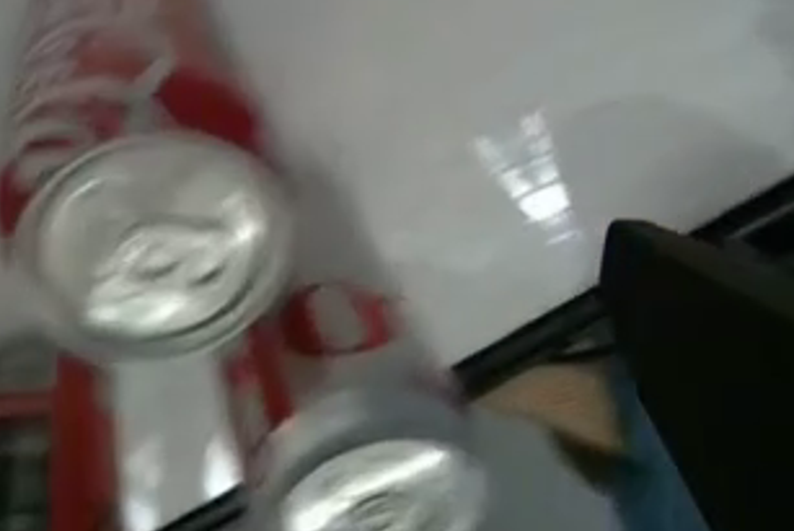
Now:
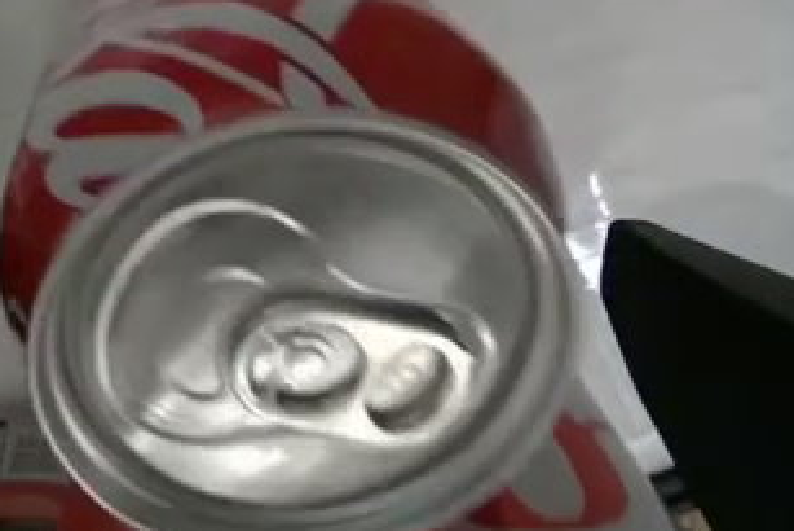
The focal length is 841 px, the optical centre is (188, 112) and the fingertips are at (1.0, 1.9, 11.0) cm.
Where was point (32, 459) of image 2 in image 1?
[28, 376]
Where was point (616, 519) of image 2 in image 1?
[385, 344]
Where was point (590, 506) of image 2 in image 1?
[370, 338]
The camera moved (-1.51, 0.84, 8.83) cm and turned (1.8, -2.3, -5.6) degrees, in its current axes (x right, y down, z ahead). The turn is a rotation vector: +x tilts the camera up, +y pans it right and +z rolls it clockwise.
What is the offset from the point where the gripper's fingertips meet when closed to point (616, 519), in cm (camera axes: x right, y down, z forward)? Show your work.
In image 1: (385, 344)
Lens distortion: small
With the camera's turn undone = (385, 344) rotated by (-1.8, 2.3, 5.6) degrees = (398, 395)
Parallax in x = 398 − 616 = -218 px
Pixels from centre = 398 − 188 = 210 px
Depth = (focal length × move right − pixels from centre × move ahead) / parallax = (841 × (-1.51) − 210 × 8.83) / (-218) = (-1269.91 − 1854.3) / (-218) = -3124.21 / (-218) = 14.3 cm
Right of the camera = (x − centre x) × depth / focal length = (616 − 188) × 14.3 / 841 = 7.3 cm
Down from the camera = (y − centre y) × depth / focal length = (519 − 112) × 14.3 / 841 = 6.9 cm
Offset = (right, down, depth) − fingertips = (7.3, 6.9, 14.3) − (1.0, 1.9, 11.0) = (6.3, 5.0, 3.3) cm
Would the fingertips close on that exact spot? no
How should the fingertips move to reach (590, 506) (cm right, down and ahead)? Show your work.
In image 1: (370, 338)
Lens distortion: small
With the camera's turn undone = (370, 338) rotated by (-1.8, 2.3, 5.6) degrees = (383, 387)
Parallax in x = 383 − 590 = -207 px
Pixels from centre = 383 − 188 = 195 px
Depth = (focal length × move right − pixels from centre × move ahead) / parallax = (841 × (-1.51) − 195 × 8.83) / (-207) = (-1269.91 − 1721.85) / (-207) = -2991.76 / (-207) = 14.5 cm
Right of the camera = (x − centre x) × depth / focal length = (590 − 188) × 14.5 / 841 = 6.9 cm
Down from the camera = (y − centre y) × depth / focal length = (506 − 112) × 14.5 / 841 = 6.8 cm
Offset = (right, down, depth) − fingertips = (6.9, 6.8, 14.5) − (1.0, 1.9, 11.0) = (5.9, 4.9, 3.5) cm
Would the fingertips close on that exact spot? no
